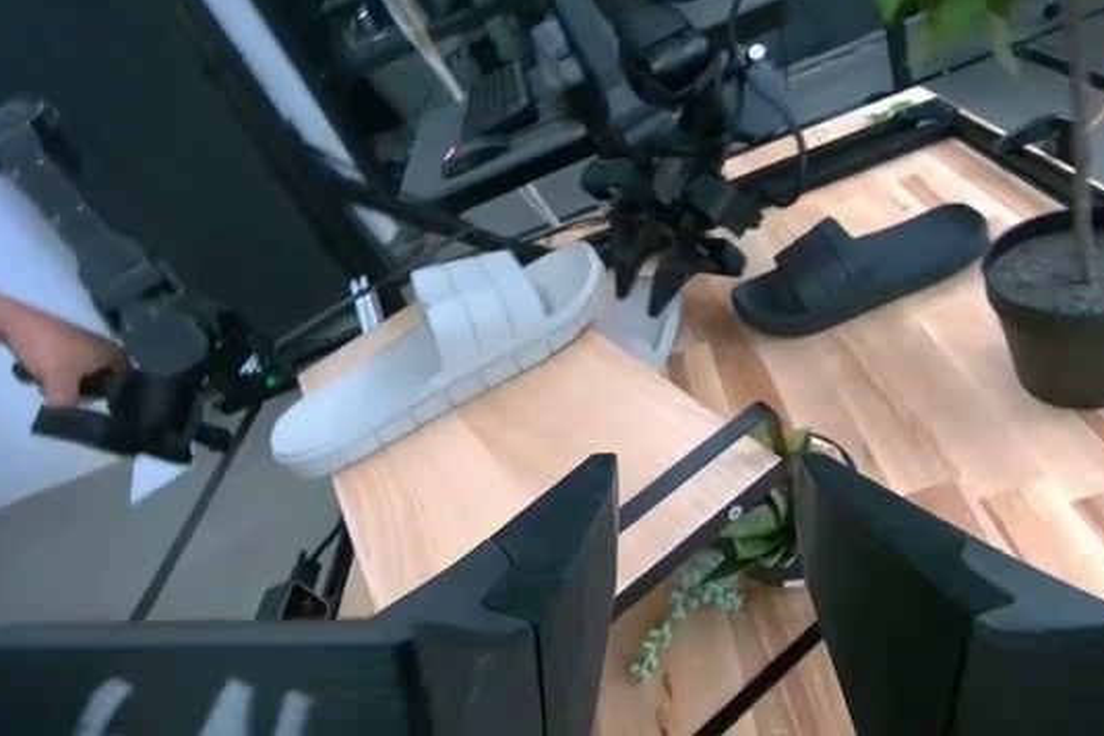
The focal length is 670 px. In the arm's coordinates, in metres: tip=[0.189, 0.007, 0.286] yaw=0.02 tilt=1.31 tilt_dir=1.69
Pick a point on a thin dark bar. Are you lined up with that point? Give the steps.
Thin dark bar: pixel (801, 646)
Where the gripper would land if lowered straight down: below the image
Offset right in the image: about -0.026 m
Offset up in the image: about 0.151 m
Image right, in the arm's axes = (cos(yaw), sin(yaw)) = (cos(0.02), sin(0.02)) = (1.000, 0.020)
Image up, in the arm's axes = (-sin(yaw), cos(yaw)) = (-0.020, 1.000)
Move = offset right * image right + offset up * image up = -0.026 * (1.000, 0.020) + 0.151 * (-0.020, 1.000) = (-0.029, 0.150) m
Goal = tip + move = (0.189, 0.007) + (-0.029, 0.150) = (0.160, 0.157) m
Length of the move = sqrt((-0.029)^2 + 0.150^2) = 0.153 m
Lined up (within 0.02 m)? 0.153 >= 0.02, so no
